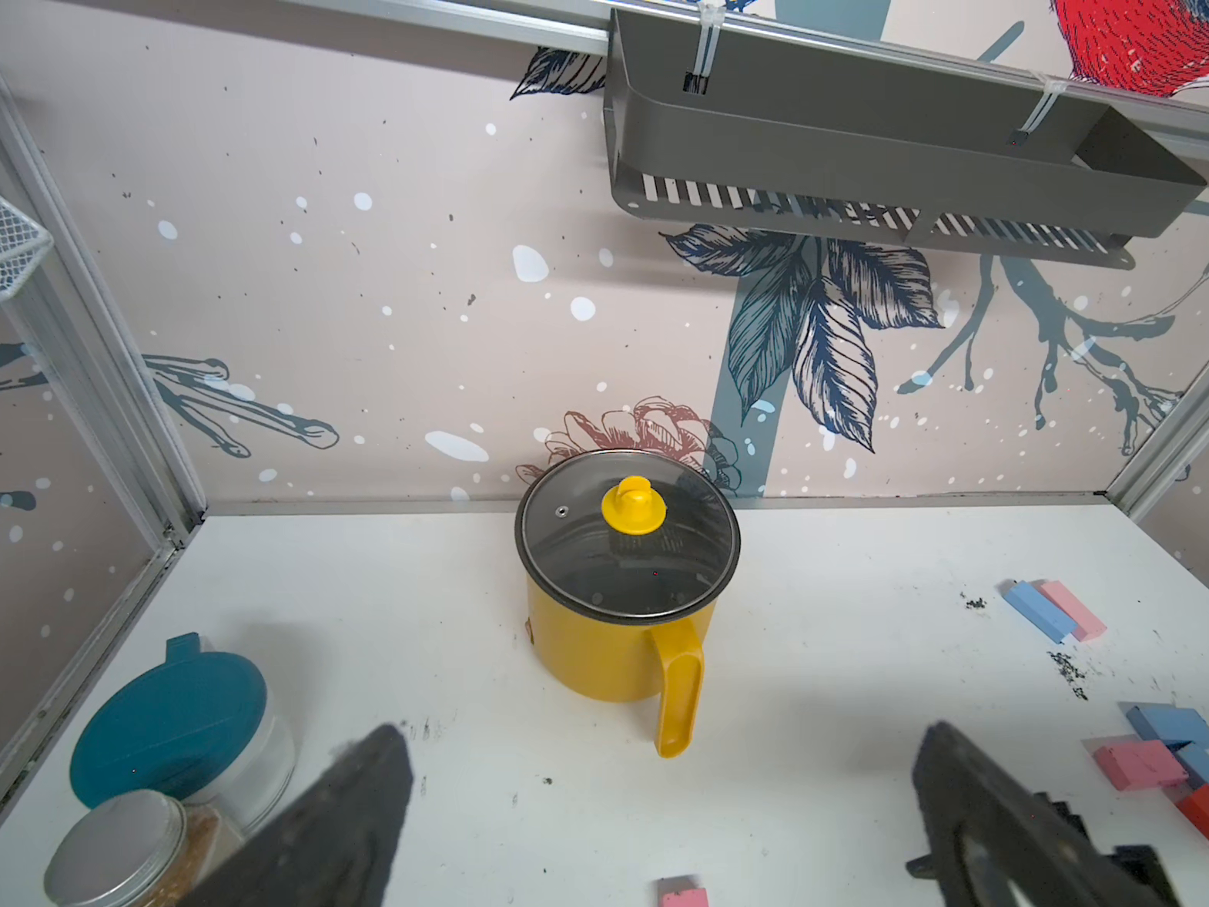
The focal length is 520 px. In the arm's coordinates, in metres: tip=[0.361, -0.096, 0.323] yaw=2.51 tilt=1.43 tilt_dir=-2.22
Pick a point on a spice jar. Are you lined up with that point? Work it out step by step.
Spice jar: pixel (142, 849)
Spot straight below the gripper: below the image
Offset right in the image ≈ -0.199 m
Offset up in the image ≈ 0.043 m
Image right, in the arm's axes = (cos(yaw), sin(yaw)) = (cos(2.51), sin(2.51)) = (-0.807, 0.590)
Image up, in the arm's axes = (-sin(yaw), cos(yaw)) = (-0.590, -0.807)
Move = offset right · image right + offset up · image up = -0.199 · (-0.807, 0.590) + 0.043 · (-0.590, -0.807) = (0.135, -0.152) m
Goal = tip + move = (0.361, -0.096) + (0.135, -0.152) = (0.496, -0.248) m
Distance to move = √(0.135² + (-0.152)²) = 0.203 m
Lined up (within 0.02 m)? 0.203 ≥ 0.02, so no
